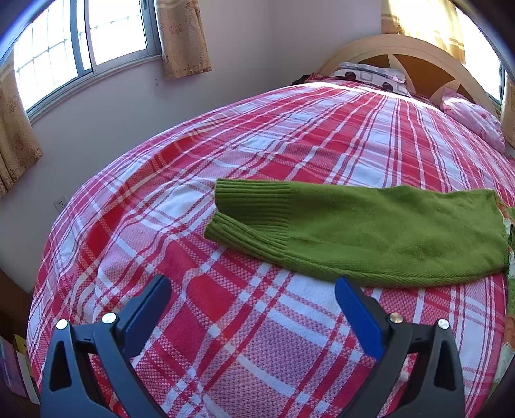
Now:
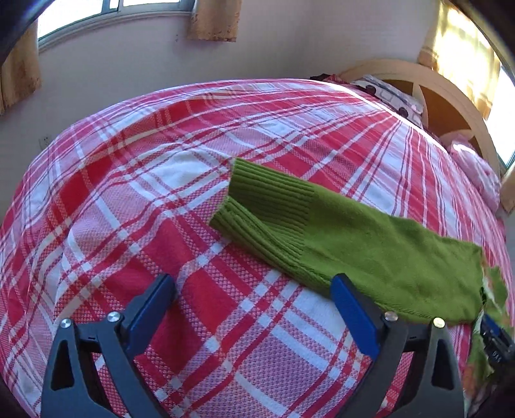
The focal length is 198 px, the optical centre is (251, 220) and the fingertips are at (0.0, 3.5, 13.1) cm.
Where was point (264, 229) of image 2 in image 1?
[249, 231]
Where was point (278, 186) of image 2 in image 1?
[257, 193]
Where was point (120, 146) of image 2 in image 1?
[127, 194]
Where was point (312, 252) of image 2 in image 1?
[297, 241]
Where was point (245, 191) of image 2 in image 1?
[229, 204]
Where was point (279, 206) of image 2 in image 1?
[261, 209]
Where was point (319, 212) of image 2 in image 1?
[300, 204]
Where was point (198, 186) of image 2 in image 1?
[195, 211]
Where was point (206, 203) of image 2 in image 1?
[204, 222]
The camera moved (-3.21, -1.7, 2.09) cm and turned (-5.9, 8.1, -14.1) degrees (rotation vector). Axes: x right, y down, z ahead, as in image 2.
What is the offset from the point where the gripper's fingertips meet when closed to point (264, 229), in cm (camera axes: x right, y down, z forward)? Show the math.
In image 1: (249, 231)
Lens distortion: small
Without the rotation = (249, 231) rotated by (5.9, -8.1, 14.1) degrees = (221, 206)
Disparity in x = 221 − 264 = -43 px
Pixels from centre = 221 − 251 = -30 px
Depth = (focal length × move right − pixels from centre × move ahead) / disparity = (198 × (-3.21) − (-30) × 2.09) / (-43) = (-635.58 − (-62.7)) / (-43) = -572.88 / (-43) = 13.3 cm
Right of the camera = (x − centre x) × depth / focal length = (264 − 251) × 13.3 / 198 = 0.9 cm
Down from the camera = (y − centre y) × depth / focal length = (229 − 220) × 13.3 / 198 = 0.6 cm
Offset = (right, down, depth) − fingertips = (0.9, 0.6, 13.3) − (0.0, 3.5, 13.1) = (0.9, -2.9, 0.2) cm
Between the fingers? no
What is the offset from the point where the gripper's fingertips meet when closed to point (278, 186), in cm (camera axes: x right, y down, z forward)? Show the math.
In image 1: (257, 193)
Lens distortion: small
Without the rotation = (257, 193) rotated by (5.9, -8.1, 14.1) degrees = (238, 171)
Disparity in x = 238 − 278 = -40 px
Pixels from centre = 238 − 251 = -13 px
Depth = (focal length × move right − pixels from centre × move ahead) / disparity = (198 × (-3.21) − (-13) × 2.09) / (-40) = (-635.58 − (-27.17)) / (-40) = -608.41 / (-40) = 15.2 cm
Right of the camera = (x − centre x) × depth / focal length = (278 − 251) × 15.2 / 198 = 2.1 cm
Down from the camera = (y − centre y) × depth / focal length = (186 − 220) × 15.2 / 198 = -2.6 cm
Offset = (right, down, depth) − fingertips = (2.1, -2.6, 15.2) − (0.0, 3.5, 13.1) = (2.1, -6.1, 2.1) cm
Between the fingers? no
